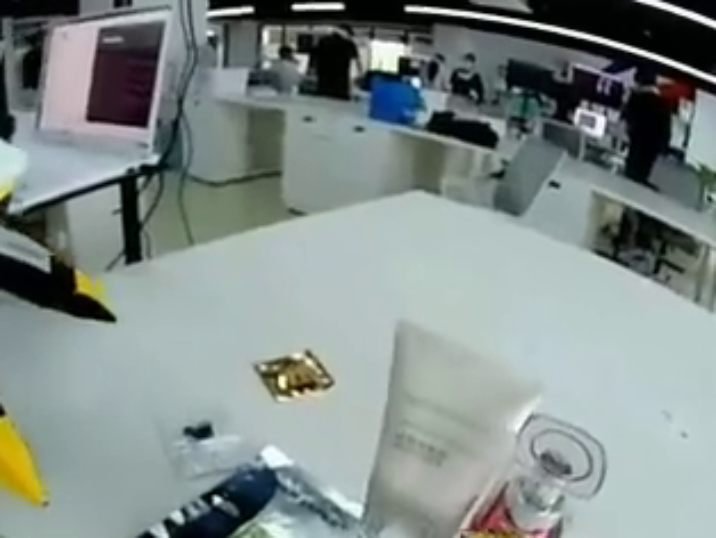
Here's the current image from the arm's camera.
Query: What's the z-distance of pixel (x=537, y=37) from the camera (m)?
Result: 4.620
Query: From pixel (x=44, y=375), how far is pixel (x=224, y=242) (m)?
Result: 0.399
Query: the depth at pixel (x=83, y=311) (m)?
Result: 0.292
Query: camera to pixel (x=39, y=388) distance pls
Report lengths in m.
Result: 0.360
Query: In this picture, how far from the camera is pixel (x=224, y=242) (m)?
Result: 0.743
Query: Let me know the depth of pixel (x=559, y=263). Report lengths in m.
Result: 0.922
